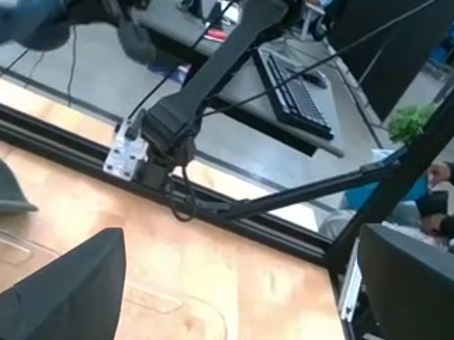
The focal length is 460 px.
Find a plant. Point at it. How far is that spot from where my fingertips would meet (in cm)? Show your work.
Where the fingertips would meet: pixel (237, 242), depth ≈ 11.0 cm
Plant: pixel (411, 115), depth ≈ 156.4 cm
Ahead = object depth - fingertip depth = 156.4 - 11.0 = 145.4 cm
Right of the fingertips ≈ 73.6 cm
Down from the fingertips ≈ -17.9 cm
Distance = sqrt(ahead^2 + right^2 + down^2) = sqrt(145.4^2 + 73.6^2 + (-17.9)^2) = 163.9 cm
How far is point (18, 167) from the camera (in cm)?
69.3
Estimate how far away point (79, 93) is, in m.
2.790
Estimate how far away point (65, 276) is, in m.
0.080
